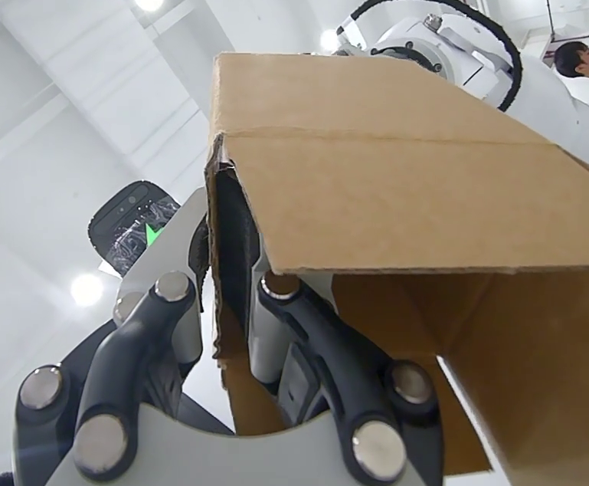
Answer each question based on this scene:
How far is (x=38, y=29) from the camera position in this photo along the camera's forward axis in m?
3.241

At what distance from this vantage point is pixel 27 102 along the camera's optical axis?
340.2cm

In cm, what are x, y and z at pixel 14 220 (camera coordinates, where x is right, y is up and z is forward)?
(-295.1, 20.4, 350.6)

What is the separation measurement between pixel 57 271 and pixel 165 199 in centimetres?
406.6

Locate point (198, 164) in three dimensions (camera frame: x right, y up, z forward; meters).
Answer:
(-1.267, 0.982, 4.549)

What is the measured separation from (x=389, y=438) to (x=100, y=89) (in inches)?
181.10

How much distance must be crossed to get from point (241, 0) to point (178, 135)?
2140 millimetres

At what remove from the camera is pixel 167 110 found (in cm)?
422.5

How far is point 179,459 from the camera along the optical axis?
7.1cm

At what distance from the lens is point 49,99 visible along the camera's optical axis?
11.558ft

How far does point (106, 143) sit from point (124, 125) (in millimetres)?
300

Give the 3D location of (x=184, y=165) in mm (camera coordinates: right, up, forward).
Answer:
(-1432, 948, 4466)

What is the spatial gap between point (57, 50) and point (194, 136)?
69.92 inches

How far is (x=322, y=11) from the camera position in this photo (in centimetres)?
547.5

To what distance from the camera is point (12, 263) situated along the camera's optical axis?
3.554 metres

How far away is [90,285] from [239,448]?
454.2 cm

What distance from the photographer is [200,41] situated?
177.47 inches

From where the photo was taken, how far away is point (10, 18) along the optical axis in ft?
10.073
